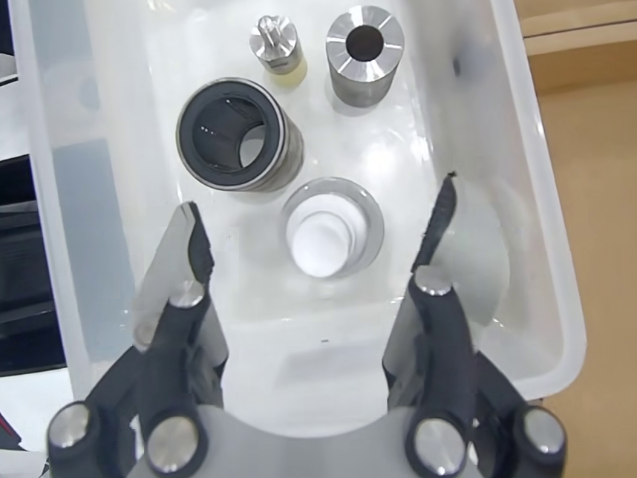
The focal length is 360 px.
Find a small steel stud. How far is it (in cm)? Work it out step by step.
Location: (277, 46)
Endpoints: (259, 19), (295, 67)
Size in pixels = sqrt((295 - 259)^2 + (67 - 19)^2) = 60 px
Actual size: about 3.1 cm
Depth = focal length * actual size / size in pixels = 360 * 3.1 / 60 = 18.6 cm
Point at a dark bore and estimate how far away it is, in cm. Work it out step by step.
Location: (363, 53)
Endpoints: (346, 48), (383, 38)
Size in pixels = sqrt((383 - 346)^2 + (48 - 38)^2) = 38 px
Actual size: about 1.9 cm
Depth = focal length * actual size / size in pixels = 360 * 1.9 / 38 = 18.0 cm
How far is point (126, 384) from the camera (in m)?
0.076
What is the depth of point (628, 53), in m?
0.159
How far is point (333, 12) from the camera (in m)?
0.222
